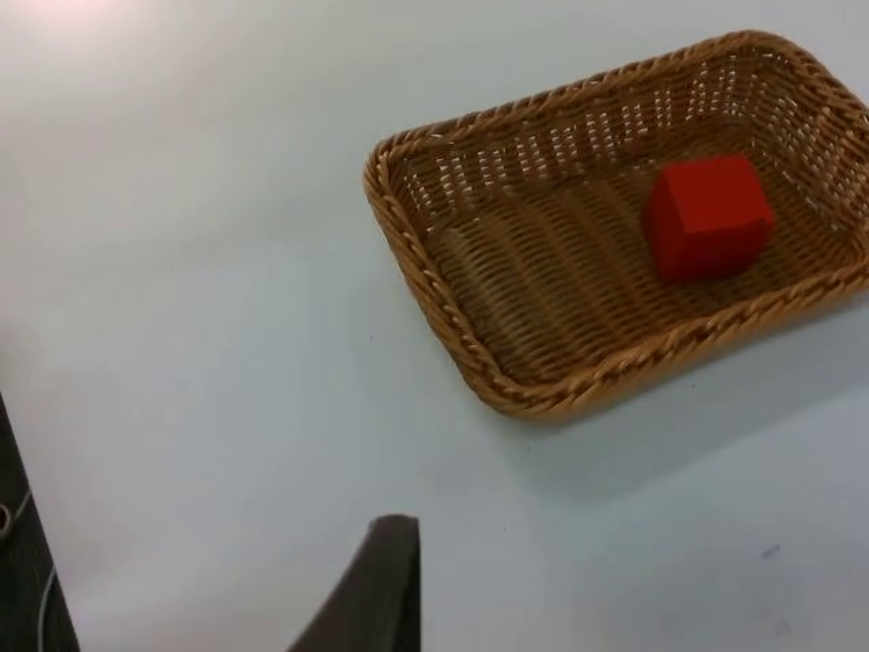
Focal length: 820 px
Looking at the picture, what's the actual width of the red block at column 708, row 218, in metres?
The red block at column 708, row 218: about 0.072 m.
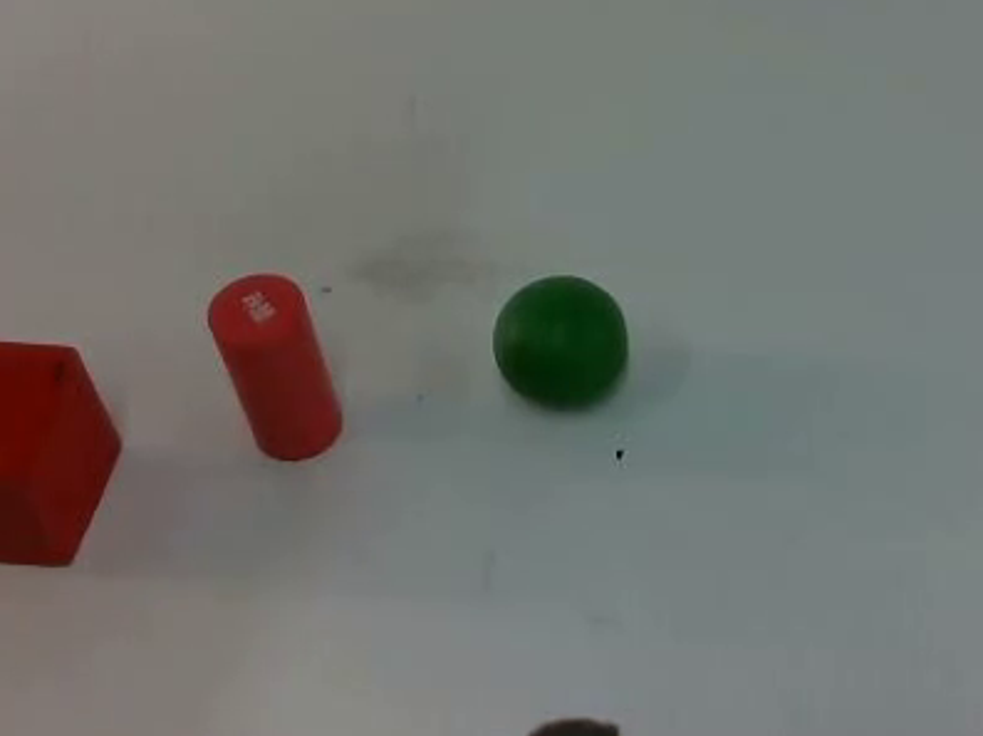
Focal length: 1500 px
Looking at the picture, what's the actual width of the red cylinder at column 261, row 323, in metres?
The red cylinder at column 261, row 323: about 0.028 m.
